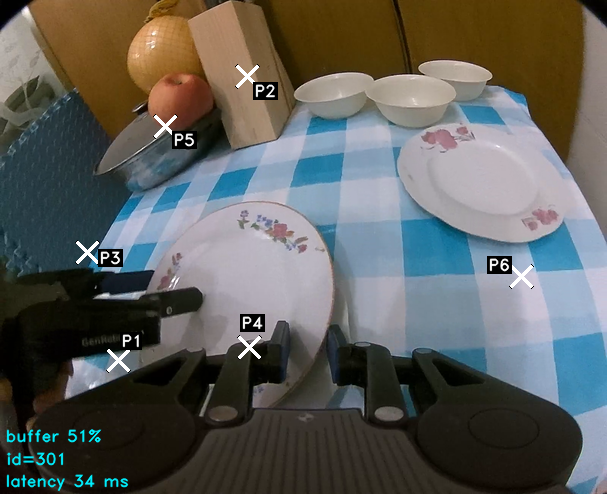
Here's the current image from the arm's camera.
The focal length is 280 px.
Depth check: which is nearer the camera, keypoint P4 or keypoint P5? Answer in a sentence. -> Comparing keypoint P4 and keypoint P5, the smaller distance from the camera belongs to keypoint P4.
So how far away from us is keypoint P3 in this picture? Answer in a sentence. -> Keypoint P3 appears at a camera distance of 25 inches.
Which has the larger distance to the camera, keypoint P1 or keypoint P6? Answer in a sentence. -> From the camera's viewpoint, the farther of keypoint P1 and keypoint P6 is keypoint P1.
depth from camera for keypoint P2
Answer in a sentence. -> The camera sees keypoint P2 at a depth of 12 inches.
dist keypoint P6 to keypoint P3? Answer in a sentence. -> In the real scene, keypoint P6 and keypoint P3 are separated by 36 inches, point to point.
